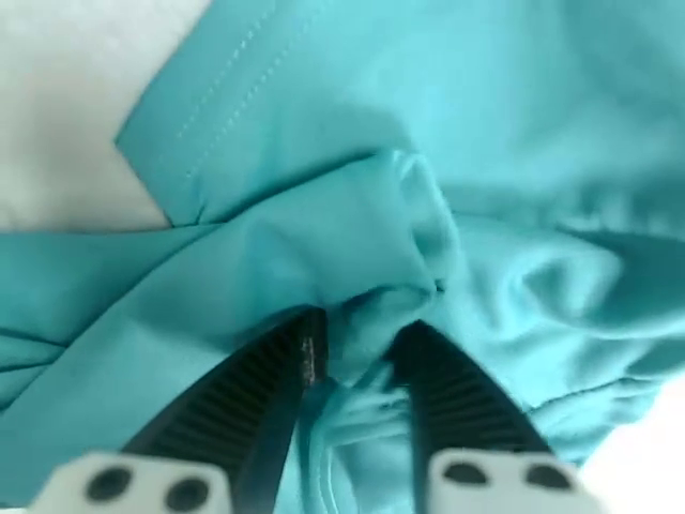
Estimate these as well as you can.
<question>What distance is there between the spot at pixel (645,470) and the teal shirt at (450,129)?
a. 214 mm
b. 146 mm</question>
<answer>b. 146 mm</answer>
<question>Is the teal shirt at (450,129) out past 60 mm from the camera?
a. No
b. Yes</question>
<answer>b. Yes</answer>
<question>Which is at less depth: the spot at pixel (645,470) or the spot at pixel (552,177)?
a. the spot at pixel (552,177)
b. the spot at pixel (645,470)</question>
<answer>a. the spot at pixel (552,177)</answer>
